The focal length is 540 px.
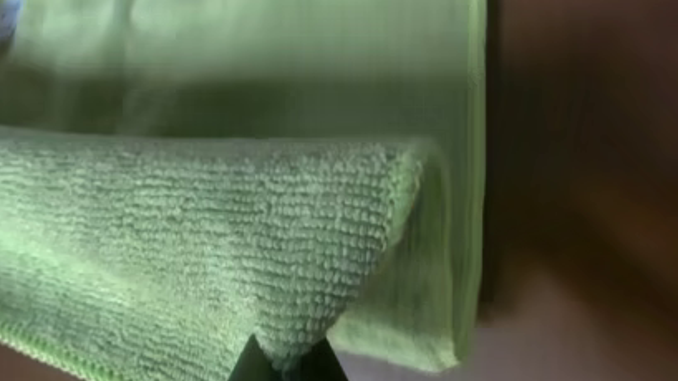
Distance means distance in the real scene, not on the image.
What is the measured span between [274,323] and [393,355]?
2.88 inches

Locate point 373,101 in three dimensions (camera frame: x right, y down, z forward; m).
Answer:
(0.011, -0.029, 0.177)

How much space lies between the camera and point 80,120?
0.786 ft

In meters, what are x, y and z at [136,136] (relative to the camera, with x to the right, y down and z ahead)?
(-0.087, -0.023, 0.222)

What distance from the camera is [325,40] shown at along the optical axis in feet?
0.62

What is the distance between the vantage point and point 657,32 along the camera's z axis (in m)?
0.14

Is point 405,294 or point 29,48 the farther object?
point 29,48

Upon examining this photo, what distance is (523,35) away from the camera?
15.9 cm

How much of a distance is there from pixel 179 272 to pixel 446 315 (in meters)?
0.07

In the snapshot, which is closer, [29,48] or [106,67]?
[106,67]

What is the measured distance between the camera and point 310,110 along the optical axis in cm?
18.7

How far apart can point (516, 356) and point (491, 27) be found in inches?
3.68

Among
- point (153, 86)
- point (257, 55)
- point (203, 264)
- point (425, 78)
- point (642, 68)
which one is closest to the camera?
point (203, 264)

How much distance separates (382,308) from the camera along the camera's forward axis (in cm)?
15.4

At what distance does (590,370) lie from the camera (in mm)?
142

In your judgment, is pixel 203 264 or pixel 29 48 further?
pixel 29 48

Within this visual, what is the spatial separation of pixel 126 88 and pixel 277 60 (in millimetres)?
79

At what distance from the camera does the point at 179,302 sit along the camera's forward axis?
0.12 m

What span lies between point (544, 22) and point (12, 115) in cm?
25.5

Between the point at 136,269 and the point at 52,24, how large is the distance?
0.641 ft

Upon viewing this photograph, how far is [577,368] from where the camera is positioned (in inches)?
5.64

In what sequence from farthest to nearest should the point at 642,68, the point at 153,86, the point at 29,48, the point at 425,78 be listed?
the point at 29,48
the point at 153,86
the point at 425,78
the point at 642,68

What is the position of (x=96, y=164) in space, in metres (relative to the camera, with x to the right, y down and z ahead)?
(-0.064, -0.007, 0.136)
